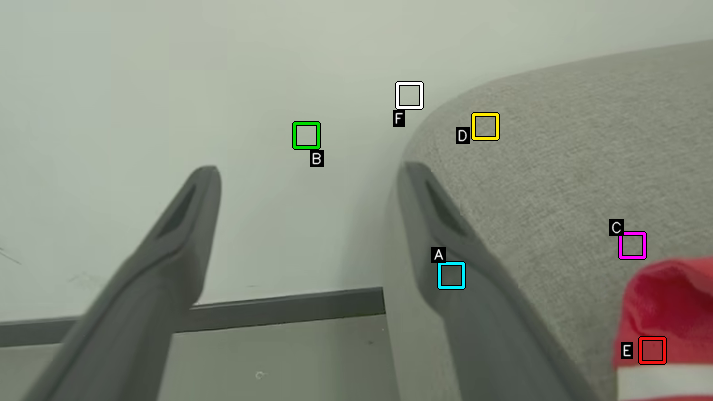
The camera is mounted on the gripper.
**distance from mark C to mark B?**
Close to 0.274 meters.

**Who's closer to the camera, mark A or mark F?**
Mark A is closer to the camera.

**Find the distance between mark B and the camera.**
The camera is 0.398 meters from mark B.

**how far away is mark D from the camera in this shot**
Looks like 0.264 meters.

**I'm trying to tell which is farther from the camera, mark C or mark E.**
Mark C sits farther back.

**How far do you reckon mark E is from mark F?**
roughly 0.279 meters

